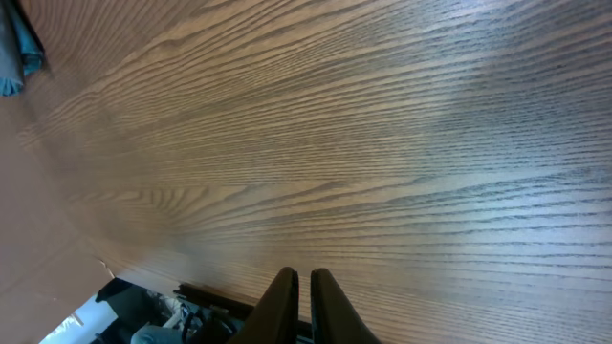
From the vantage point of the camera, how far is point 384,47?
18.6 cm

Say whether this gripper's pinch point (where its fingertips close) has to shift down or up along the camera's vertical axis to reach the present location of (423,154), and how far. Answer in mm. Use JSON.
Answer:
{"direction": "up", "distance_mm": 46}

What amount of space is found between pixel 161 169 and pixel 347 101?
29.4 cm

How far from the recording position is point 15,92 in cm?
53.9

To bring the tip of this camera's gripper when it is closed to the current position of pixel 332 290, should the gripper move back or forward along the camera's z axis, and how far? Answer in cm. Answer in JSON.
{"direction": "back", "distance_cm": 1.9}

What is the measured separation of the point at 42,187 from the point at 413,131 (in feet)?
2.945

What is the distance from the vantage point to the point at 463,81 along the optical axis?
0.567 feet

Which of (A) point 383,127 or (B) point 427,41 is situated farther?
(A) point 383,127

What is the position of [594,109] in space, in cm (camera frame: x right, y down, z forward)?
(14.1, -3.0, 14.9)

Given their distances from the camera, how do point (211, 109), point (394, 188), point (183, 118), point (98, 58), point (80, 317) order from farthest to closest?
1. point (80, 317)
2. point (98, 58)
3. point (183, 118)
4. point (211, 109)
5. point (394, 188)

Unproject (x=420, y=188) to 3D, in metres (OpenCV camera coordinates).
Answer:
(0.083, 0.013, 0.219)

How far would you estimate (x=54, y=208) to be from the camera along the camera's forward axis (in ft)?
2.512

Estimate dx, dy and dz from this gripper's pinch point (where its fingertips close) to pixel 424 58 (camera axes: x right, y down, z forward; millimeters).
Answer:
(70, -99, 83)

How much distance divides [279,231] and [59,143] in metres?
0.505

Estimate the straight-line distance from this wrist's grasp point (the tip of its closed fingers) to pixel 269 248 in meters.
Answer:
0.275

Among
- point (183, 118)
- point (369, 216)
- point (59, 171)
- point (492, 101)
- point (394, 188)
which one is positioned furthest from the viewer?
point (59, 171)

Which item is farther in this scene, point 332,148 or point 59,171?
point 59,171

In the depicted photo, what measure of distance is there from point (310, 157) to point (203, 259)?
1.005 ft

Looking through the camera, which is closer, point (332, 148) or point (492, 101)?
point (492, 101)

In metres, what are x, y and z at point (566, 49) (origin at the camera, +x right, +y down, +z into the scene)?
(0.123, -0.057, 0.144)

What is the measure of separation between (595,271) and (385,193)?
130 mm

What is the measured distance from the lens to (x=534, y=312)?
0.714 ft

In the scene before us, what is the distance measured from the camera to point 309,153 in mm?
259

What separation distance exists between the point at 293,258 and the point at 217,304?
23.0cm

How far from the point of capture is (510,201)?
19.0 centimetres

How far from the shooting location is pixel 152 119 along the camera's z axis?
36.2 cm

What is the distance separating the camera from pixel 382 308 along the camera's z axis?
11.96 inches
